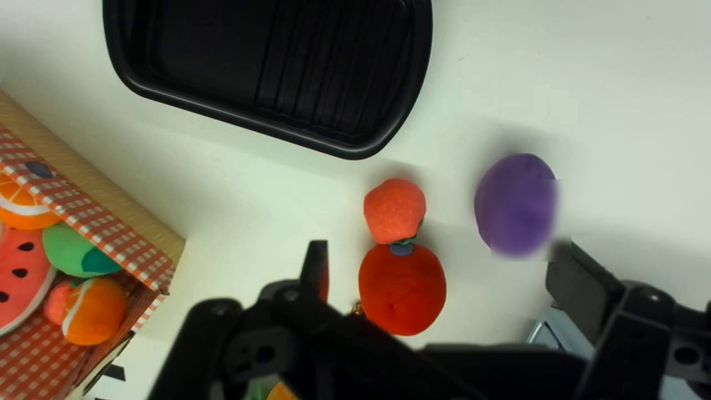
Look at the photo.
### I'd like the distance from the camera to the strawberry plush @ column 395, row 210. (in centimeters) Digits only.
34.1

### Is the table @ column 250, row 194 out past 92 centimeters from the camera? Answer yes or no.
no

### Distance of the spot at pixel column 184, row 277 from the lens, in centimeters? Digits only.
42.3

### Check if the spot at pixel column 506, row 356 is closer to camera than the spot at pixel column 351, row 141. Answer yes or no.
yes

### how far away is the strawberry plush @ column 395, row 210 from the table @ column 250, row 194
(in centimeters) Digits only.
14.4

